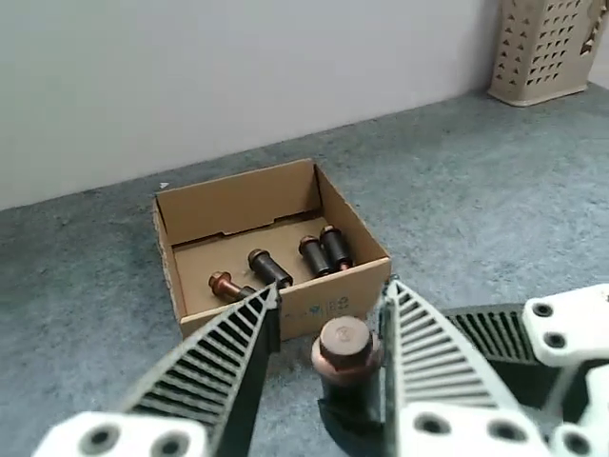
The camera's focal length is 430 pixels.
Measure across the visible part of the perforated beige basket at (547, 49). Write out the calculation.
Actual size ≈ 15.7 cm
Edge pixels: (495, 53), (597, 53)
Size in pixels = 597 - 495 = 102 px
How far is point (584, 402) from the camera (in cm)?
11.6
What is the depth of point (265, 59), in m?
0.49
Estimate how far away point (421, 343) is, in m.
0.10
